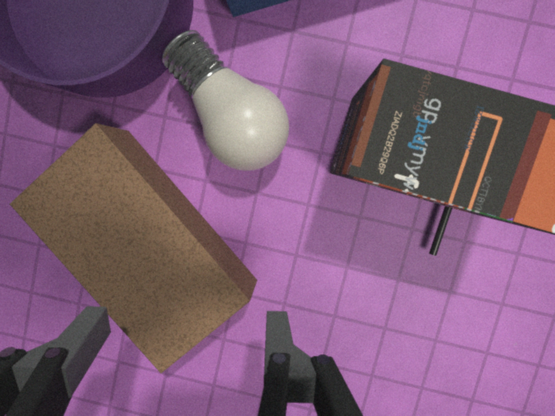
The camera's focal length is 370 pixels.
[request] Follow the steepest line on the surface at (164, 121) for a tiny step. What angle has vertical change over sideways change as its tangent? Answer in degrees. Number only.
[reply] 0
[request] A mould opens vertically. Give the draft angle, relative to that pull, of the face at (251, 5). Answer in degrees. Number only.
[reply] 0
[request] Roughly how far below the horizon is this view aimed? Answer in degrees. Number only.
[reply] 83
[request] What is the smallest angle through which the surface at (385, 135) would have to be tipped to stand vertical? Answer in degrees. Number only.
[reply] 90
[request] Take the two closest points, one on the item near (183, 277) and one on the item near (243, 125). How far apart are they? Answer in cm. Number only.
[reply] 3.4
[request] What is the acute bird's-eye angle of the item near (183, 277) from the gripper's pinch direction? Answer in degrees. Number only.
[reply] 48
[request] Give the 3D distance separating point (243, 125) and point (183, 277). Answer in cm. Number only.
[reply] 8.5
